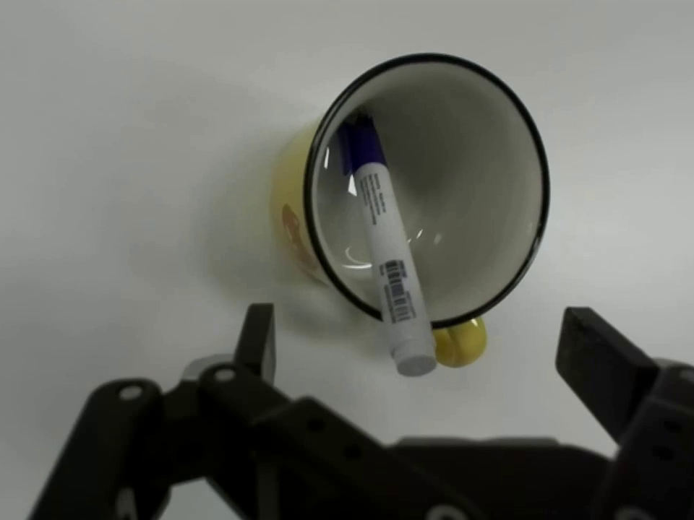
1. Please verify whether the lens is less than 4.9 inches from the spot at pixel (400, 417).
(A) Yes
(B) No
(B)
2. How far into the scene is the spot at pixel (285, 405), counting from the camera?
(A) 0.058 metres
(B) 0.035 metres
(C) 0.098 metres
(C)
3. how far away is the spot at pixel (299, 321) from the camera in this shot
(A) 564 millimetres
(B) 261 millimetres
(B)
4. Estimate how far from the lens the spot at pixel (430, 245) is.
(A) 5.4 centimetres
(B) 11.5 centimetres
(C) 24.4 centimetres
(C)
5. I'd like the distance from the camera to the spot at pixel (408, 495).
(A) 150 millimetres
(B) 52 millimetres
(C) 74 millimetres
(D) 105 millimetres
(C)
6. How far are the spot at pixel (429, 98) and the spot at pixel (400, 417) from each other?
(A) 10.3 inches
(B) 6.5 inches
(B)
